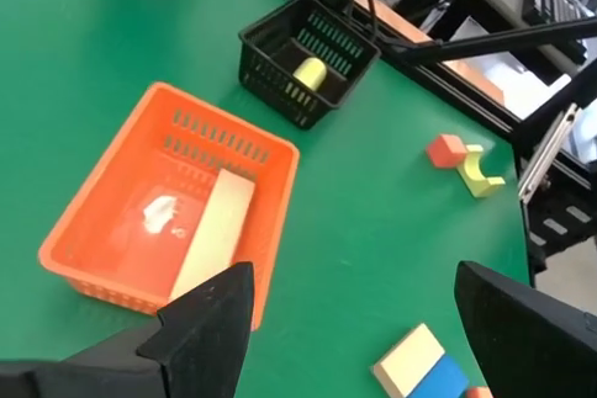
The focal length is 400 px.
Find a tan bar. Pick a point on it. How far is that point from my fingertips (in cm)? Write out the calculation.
Where the fingertips would meet: at (354, 286), depth ≈ 11.0 cm
Tan bar: at (210, 232), depth ≈ 28.1 cm
Forward = object depth - fingertip depth = 28.1 - 11.0 = 17.1 cm
Right of the fingertips ≈ -8.6 cm
Down from the fingertips ≈ -0.8 cm
Total distance = √(forward² + right² + down²) = √(17.1² + (-8.6)² + (-0.8)²) = 19.2 cm
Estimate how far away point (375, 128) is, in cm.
46.7
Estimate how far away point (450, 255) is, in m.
0.415
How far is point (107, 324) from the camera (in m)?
0.237
